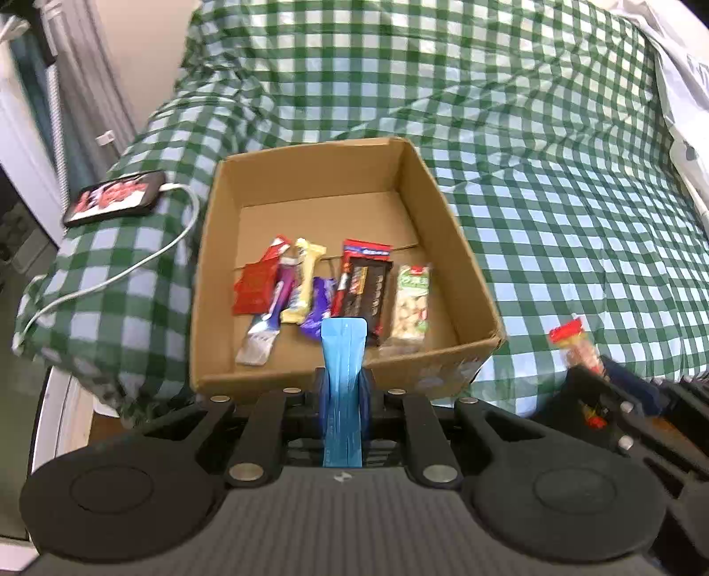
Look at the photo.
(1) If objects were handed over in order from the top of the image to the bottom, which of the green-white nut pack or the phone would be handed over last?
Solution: the green-white nut pack
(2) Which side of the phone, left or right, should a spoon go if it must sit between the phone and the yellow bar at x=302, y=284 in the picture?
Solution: right
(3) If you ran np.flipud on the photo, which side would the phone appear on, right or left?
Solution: left
